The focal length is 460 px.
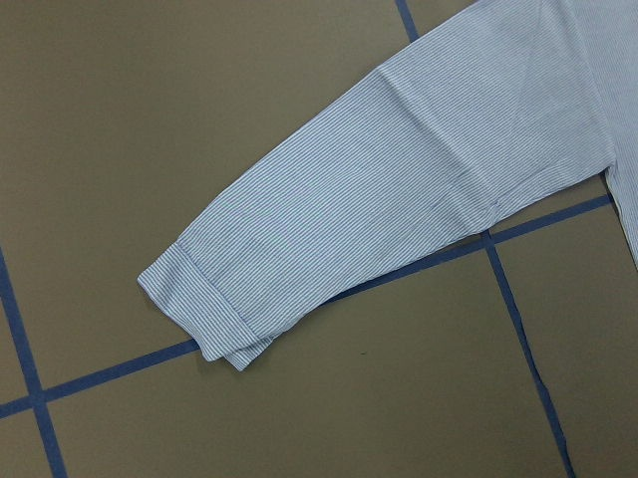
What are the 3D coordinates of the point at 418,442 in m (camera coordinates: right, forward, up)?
(0.085, 0.398, -0.173)

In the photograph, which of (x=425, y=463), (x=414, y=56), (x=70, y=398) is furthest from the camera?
(x=414, y=56)

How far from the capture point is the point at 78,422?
35.8cm

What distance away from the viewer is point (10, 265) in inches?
14.36

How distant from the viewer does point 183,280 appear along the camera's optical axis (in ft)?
1.253

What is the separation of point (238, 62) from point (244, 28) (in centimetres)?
3.4

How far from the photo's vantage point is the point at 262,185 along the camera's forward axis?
0.402 meters

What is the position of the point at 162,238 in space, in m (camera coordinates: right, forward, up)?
(-0.130, 0.387, 0.003)

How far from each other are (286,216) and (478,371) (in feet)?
0.723

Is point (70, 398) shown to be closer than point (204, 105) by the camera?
Yes

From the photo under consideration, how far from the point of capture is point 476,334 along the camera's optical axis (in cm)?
41.9

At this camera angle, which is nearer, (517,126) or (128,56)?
(128,56)

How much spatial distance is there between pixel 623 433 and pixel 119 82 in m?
0.555

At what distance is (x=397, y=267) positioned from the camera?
0.412 metres

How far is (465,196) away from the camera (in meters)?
0.431

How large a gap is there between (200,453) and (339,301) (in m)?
0.166

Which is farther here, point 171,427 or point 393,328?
point 393,328

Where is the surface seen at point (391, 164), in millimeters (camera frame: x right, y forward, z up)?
(65, 423, 70)

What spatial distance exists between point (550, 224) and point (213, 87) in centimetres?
33.9

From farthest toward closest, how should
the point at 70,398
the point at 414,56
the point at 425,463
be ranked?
1. the point at 414,56
2. the point at 425,463
3. the point at 70,398

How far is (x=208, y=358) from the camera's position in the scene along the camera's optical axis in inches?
14.48

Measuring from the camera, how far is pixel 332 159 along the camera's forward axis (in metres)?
0.415

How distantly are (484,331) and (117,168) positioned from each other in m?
0.351
